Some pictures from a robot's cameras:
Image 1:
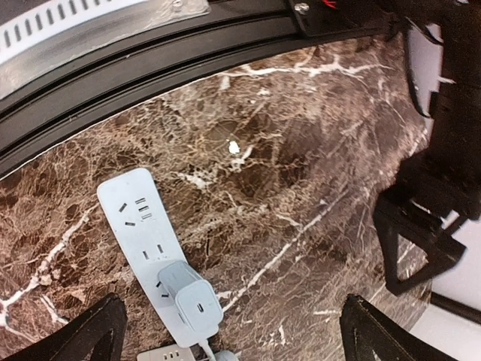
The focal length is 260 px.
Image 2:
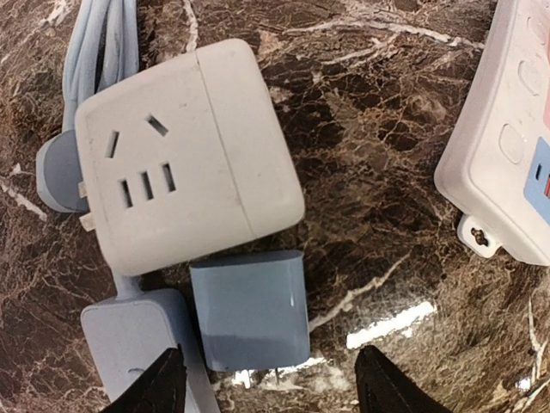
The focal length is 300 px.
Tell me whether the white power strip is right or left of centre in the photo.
right
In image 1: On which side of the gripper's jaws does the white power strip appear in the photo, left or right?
left
